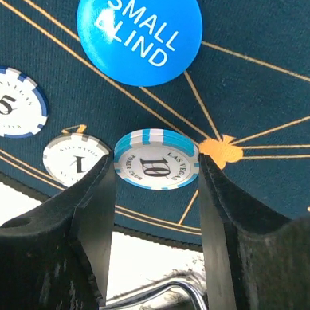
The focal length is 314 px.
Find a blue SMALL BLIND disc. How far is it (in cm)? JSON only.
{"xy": [139, 22], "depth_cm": 12.3}
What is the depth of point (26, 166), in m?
0.176
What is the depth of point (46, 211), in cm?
8.2
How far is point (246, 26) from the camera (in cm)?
12.8
